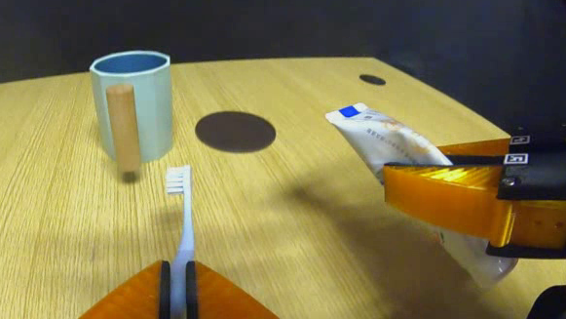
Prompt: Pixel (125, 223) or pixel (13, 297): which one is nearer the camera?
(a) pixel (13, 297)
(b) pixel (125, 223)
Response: a

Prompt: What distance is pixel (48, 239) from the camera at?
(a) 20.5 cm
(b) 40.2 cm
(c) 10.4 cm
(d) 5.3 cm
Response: a

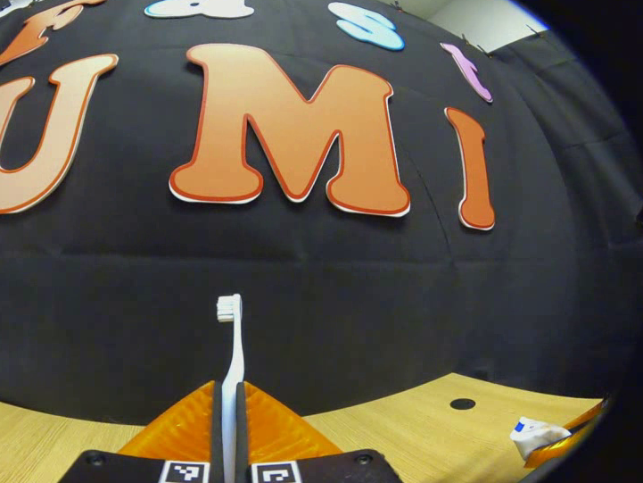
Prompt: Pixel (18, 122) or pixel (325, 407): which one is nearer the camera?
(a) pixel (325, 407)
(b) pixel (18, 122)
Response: b

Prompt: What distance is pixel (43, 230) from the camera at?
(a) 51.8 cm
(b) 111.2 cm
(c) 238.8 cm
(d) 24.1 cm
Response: d

